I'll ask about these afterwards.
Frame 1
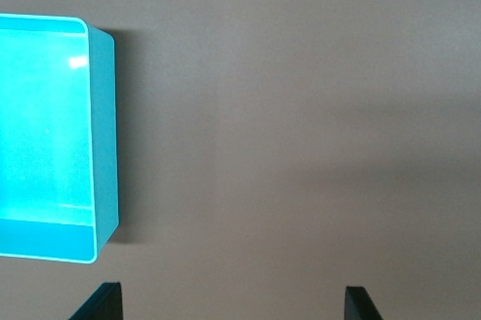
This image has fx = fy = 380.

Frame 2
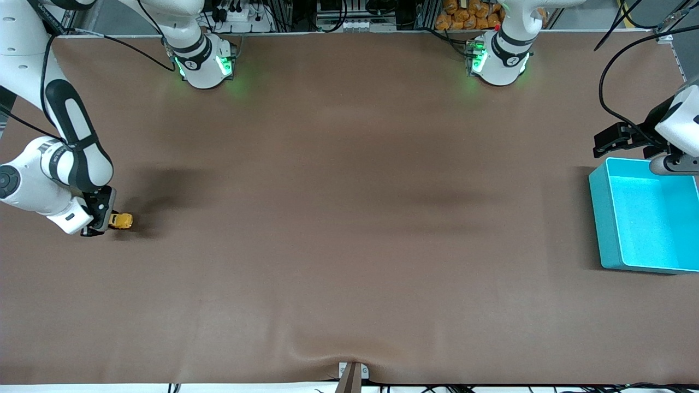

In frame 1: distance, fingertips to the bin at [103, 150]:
16.5 inches.
